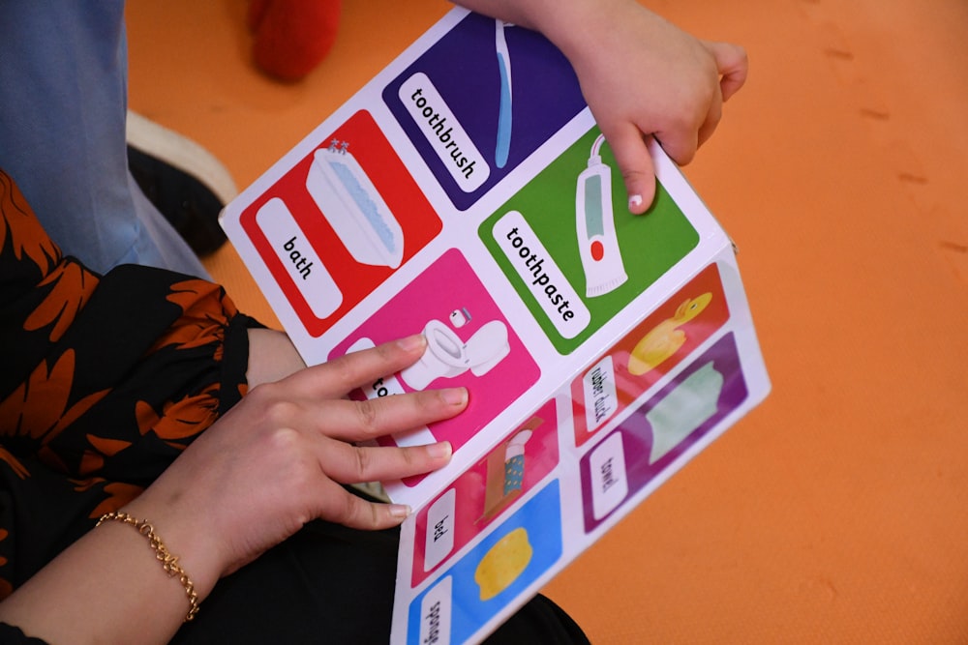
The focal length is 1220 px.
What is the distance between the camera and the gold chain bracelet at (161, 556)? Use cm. 58cm.
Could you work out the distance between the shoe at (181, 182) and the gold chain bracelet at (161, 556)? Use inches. 21in.
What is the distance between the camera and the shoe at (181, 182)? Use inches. 41in.
